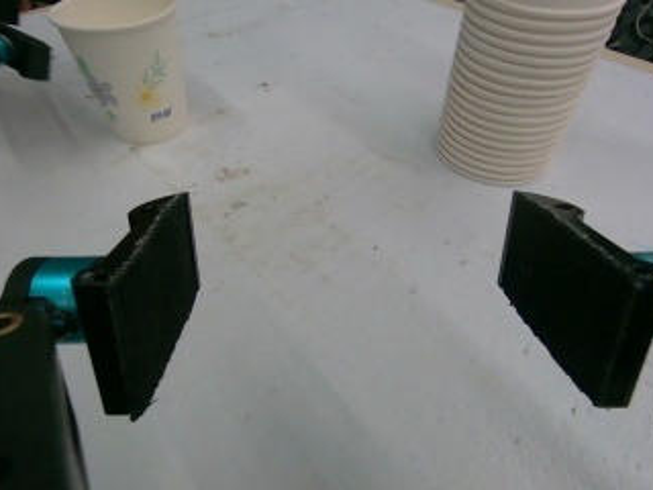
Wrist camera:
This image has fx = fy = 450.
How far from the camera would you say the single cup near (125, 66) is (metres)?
0.251
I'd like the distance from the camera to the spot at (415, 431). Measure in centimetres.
16.8
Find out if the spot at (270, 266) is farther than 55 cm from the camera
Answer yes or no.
no
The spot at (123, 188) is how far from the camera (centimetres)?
26.5
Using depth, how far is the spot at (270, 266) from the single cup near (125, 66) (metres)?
0.146
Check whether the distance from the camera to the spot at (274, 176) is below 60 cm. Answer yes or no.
yes
